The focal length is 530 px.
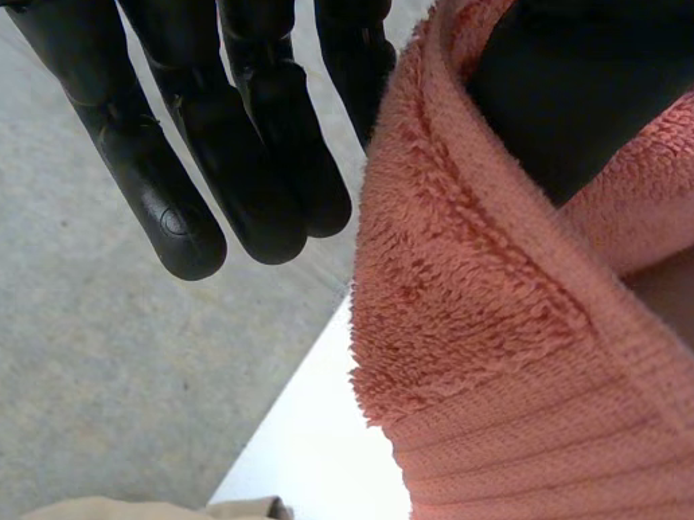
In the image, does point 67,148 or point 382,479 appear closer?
point 382,479

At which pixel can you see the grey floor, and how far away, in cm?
(36, 344), 55.9 cm

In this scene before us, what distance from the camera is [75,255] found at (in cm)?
58.0

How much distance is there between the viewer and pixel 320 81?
696mm

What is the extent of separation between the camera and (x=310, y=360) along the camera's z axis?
63.7 cm

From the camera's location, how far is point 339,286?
26.89 inches

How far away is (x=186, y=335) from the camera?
24.17 inches

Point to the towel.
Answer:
(507, 386)

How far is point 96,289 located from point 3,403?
15.1cm

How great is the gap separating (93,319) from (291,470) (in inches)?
11.42

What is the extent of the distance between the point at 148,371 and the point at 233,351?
3.88 inches

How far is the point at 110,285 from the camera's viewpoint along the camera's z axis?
590mm

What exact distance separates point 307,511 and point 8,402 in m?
0.370

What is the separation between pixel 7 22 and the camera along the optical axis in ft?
1.889

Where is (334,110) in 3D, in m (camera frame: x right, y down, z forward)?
(-0.017, -0.197, 0.700)

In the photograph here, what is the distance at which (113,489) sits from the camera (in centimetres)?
57.4

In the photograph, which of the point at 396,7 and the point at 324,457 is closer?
the point at 324,457

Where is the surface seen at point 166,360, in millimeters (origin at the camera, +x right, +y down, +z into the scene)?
(-210, 117, 604)

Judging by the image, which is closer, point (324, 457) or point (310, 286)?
point (324, 457)
